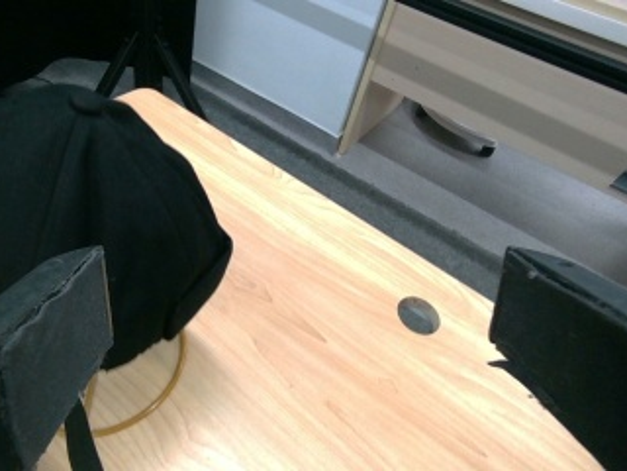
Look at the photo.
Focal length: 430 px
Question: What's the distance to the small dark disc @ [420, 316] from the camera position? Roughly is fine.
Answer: 48 cm

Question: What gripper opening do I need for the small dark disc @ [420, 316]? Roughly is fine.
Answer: 5 cm

